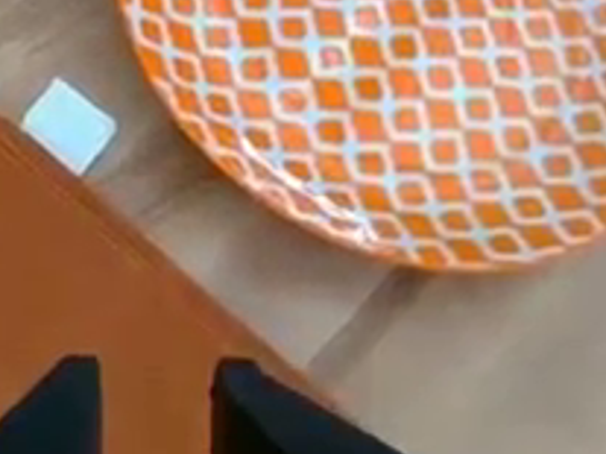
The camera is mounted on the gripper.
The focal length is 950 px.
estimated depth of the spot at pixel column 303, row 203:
30.5 cm
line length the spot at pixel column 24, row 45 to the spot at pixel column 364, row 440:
25.5 cm
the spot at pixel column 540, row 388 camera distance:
33.1 cm
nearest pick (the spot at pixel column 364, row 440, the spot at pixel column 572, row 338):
the spot at pixel column 364, row 440
